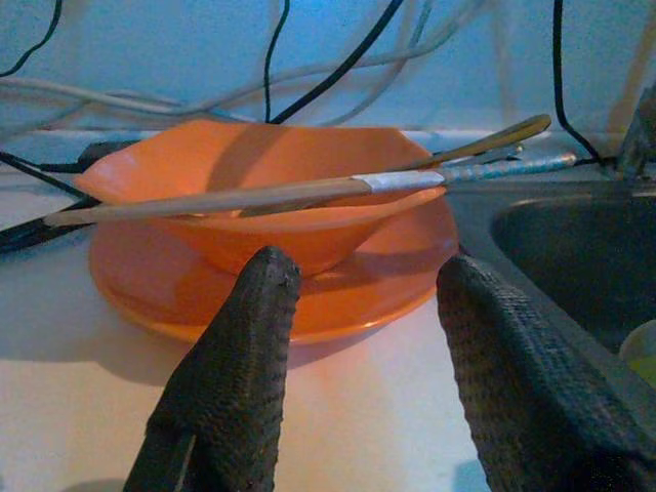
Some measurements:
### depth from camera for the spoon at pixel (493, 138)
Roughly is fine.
8 in

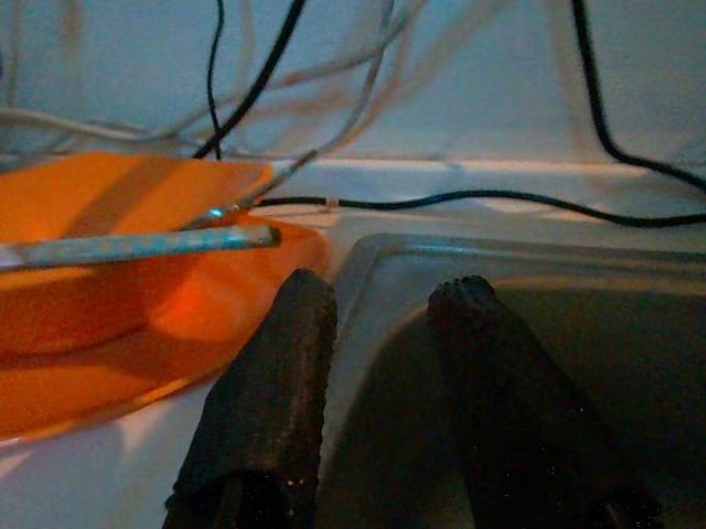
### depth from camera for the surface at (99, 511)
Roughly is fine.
5 in

